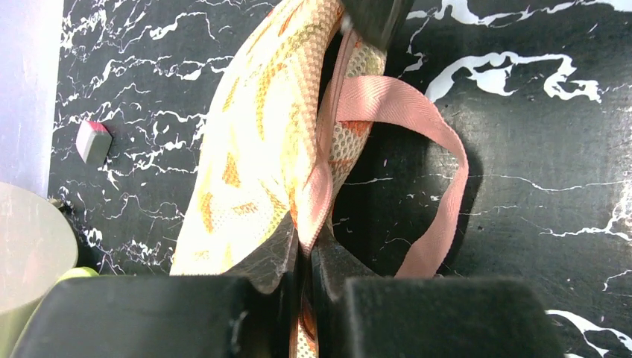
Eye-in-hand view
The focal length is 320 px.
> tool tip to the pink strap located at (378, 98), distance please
2.5 in, roughly.
